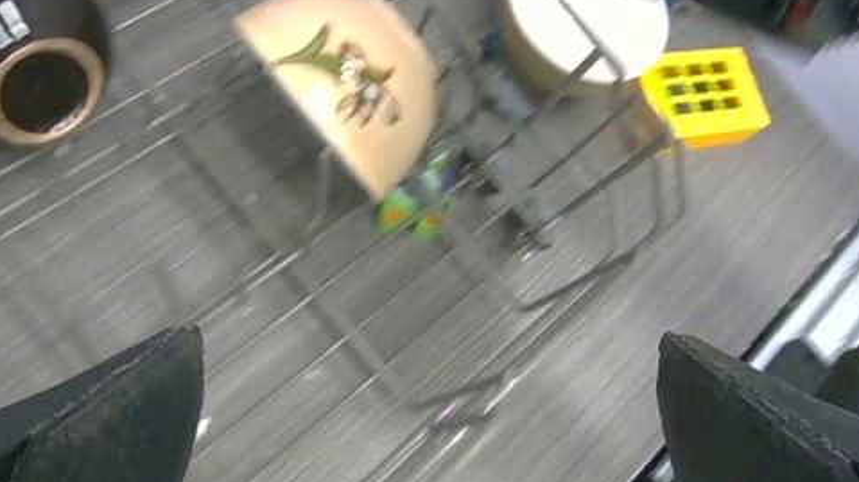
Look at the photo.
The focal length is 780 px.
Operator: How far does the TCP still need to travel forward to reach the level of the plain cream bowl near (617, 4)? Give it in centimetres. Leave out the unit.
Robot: 38.5
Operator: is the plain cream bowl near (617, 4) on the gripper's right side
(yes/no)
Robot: yes
